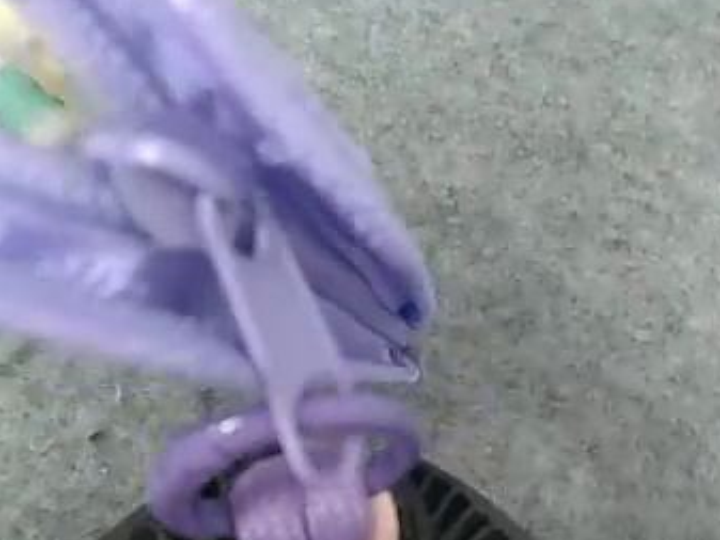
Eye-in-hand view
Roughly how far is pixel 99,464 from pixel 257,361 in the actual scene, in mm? 159
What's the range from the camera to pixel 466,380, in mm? 263
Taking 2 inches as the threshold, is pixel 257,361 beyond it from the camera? Yes
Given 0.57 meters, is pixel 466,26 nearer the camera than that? Yes
